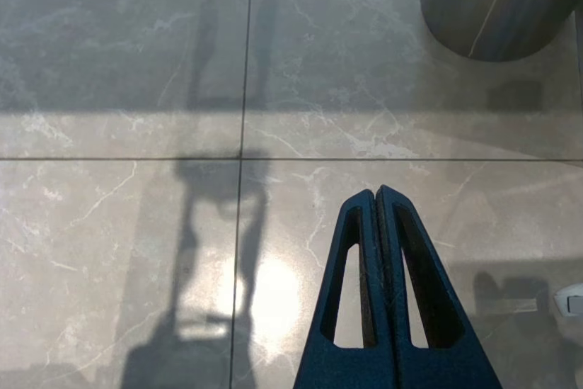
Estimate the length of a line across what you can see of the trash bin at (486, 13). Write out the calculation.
Actual span: about 19.5 cm
Endpoints: (423, 13), (569, 13)
Span in the image = 569 - 423 = 146 px
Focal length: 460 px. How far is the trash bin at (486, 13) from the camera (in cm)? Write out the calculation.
Depth = focal length * actual span / span in the image = 460 * 19.5 / 146 = 61.4 cm
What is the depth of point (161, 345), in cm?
62.1
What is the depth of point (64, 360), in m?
0.624
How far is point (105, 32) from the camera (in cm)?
69.5
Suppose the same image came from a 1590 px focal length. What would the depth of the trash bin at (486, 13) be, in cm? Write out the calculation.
Depth = focal length * actual span / span in the image = 1590 * 19.5 / 146 = 212.4 cm
